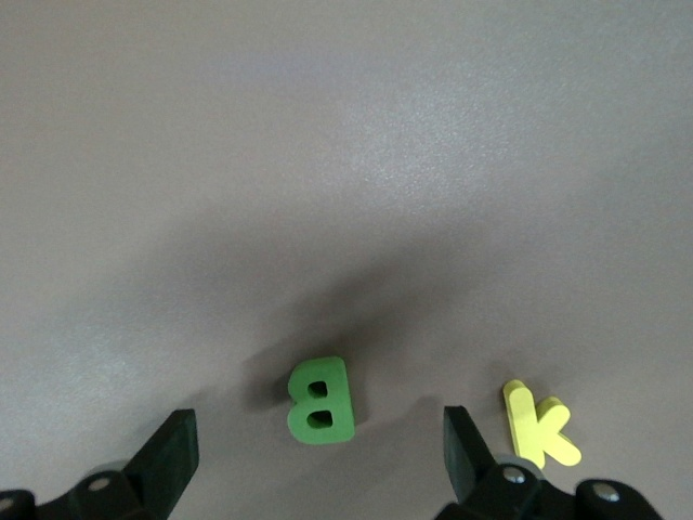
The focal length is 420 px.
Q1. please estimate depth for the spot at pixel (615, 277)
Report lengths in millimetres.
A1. 154 mm

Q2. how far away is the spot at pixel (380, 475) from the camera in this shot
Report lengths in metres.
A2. 0.166 m

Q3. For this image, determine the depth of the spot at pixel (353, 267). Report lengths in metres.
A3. 0.158 m

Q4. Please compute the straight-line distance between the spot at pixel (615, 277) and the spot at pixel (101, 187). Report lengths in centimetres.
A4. 19.7 cm

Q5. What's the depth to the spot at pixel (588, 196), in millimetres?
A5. 151 mm

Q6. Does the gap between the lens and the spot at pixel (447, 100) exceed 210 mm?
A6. no

